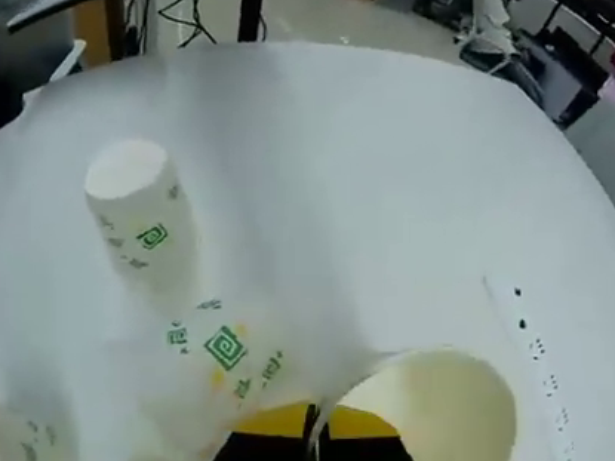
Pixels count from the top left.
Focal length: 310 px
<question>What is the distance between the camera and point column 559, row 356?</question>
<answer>about 23.5 centimeters</answer>
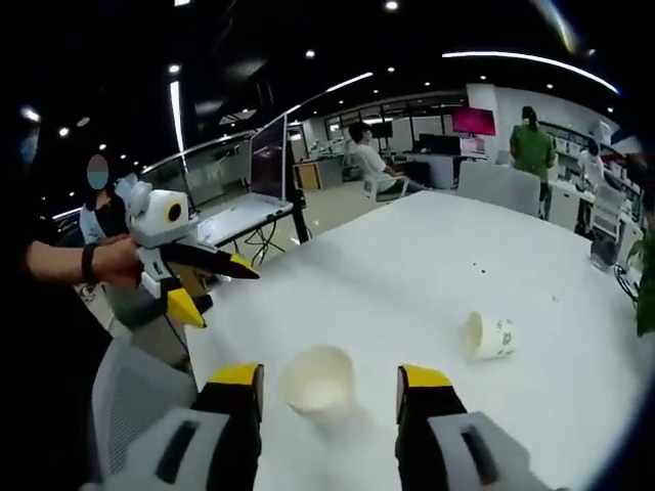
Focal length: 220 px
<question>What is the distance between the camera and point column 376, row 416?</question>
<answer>about 21.4 centimeters</answer>
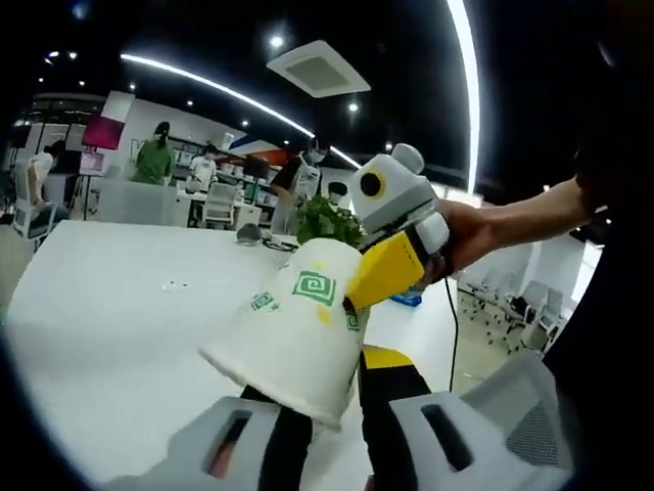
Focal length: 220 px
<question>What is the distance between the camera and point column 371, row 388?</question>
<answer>about 6.7 centimeters</answer>
